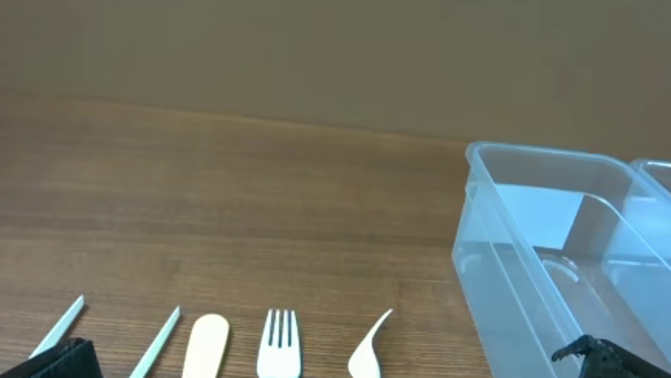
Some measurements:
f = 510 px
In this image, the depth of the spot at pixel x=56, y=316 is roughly 32 cm.
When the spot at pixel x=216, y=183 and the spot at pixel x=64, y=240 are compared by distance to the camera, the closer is the spot at pixel x=64, y=240.
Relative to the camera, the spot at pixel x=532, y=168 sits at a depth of 39 cm.
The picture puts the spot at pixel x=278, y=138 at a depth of 58 cm.
